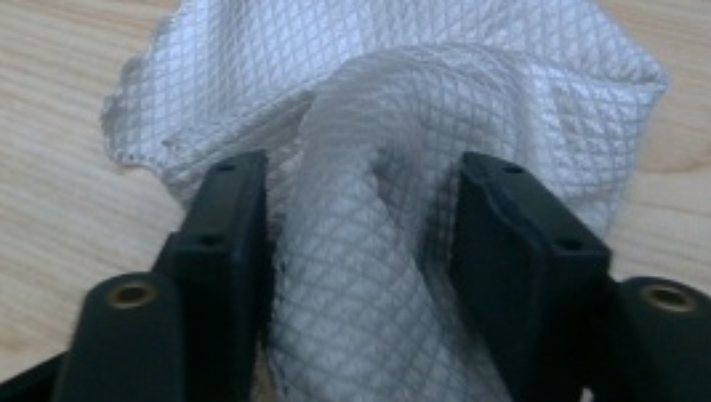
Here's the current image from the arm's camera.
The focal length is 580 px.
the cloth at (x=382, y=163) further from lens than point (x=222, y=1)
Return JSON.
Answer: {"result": false}
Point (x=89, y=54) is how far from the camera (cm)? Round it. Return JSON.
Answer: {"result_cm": 13}
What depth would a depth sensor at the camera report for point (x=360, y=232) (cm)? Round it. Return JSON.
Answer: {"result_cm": 8}
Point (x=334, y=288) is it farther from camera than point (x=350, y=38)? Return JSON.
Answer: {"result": false}
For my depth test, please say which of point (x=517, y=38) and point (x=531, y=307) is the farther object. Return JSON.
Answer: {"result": "point (x=517, y=38)"}
